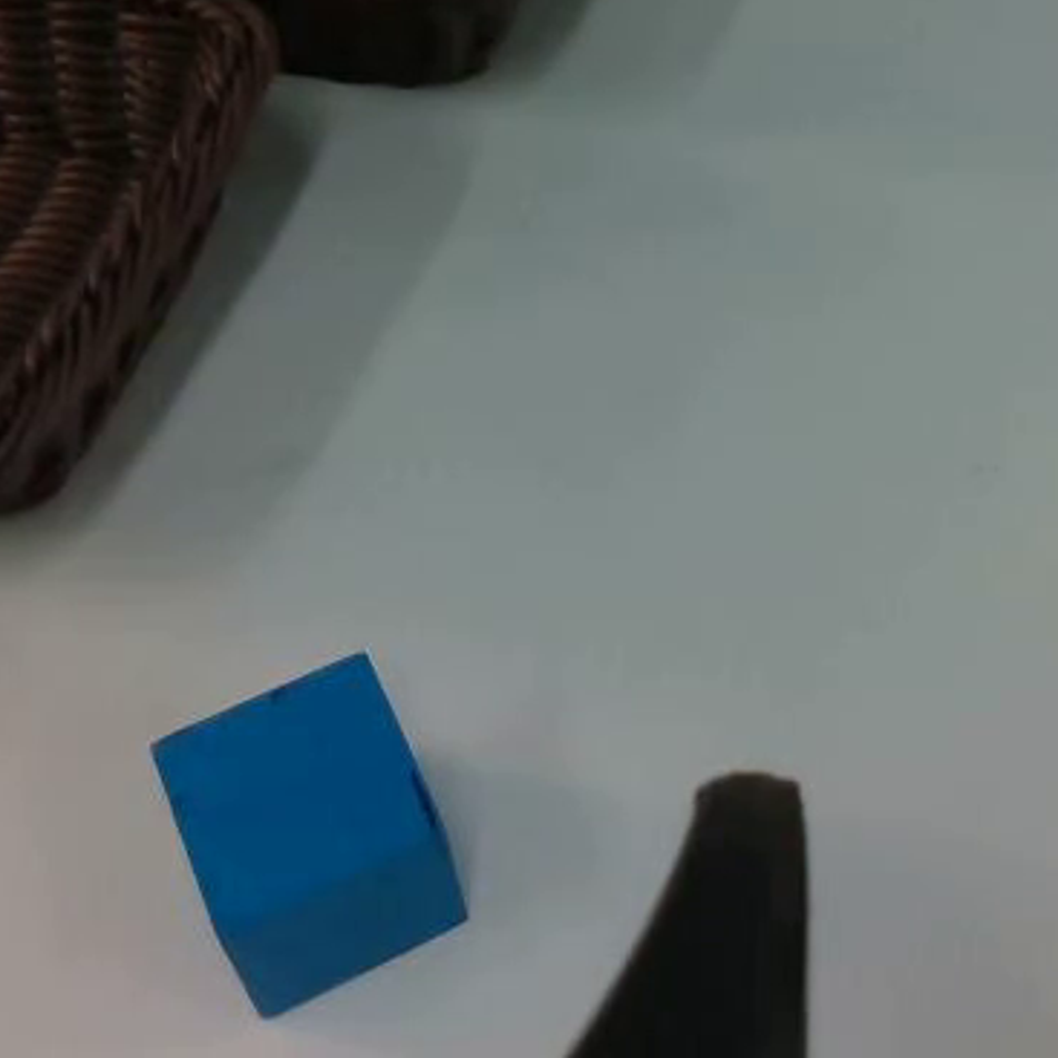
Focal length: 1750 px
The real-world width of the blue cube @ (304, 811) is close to 2in.
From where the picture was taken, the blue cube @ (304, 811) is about 15in away.
